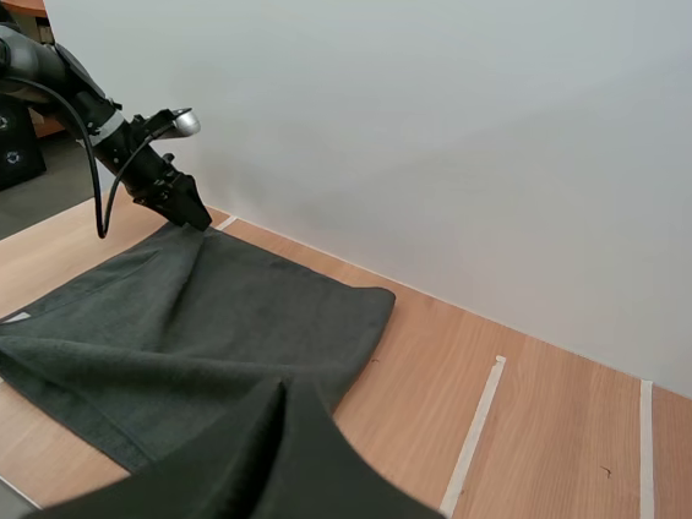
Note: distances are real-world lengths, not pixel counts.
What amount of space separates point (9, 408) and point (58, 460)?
8.6 centimetres

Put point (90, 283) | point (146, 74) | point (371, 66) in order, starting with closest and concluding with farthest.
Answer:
point (371, 66), point (90, 283), point (146, 74)

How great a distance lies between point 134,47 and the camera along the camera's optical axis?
0.676m

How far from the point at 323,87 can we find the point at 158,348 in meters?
0.357

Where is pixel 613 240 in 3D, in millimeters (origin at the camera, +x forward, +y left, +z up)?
(497, -281, 20)

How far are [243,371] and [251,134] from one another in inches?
12.99

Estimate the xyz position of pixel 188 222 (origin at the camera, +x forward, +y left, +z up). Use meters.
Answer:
(0.641, 0.214, 0.050)

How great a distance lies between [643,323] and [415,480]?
12.39 inches

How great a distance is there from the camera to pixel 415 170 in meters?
0.566

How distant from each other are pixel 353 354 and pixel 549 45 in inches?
14.59

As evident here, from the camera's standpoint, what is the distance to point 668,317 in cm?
51.0

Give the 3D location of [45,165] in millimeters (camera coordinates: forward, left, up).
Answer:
(2239, 1426, 445)

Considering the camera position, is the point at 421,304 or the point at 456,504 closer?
the point at 456,504

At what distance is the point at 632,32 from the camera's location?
403 mm

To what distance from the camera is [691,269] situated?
0.475m

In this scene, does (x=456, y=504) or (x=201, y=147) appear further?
(x=201, y=147)

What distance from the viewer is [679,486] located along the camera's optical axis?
0.453 metres

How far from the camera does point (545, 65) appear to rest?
0.445 m

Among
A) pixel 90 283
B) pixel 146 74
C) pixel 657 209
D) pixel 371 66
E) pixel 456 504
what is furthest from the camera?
pixel 146 74

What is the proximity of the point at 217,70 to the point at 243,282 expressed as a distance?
0.282m

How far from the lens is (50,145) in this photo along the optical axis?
2420mm

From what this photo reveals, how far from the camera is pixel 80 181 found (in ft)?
7.138

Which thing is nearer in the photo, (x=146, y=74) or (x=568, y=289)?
(x=568, y=289)
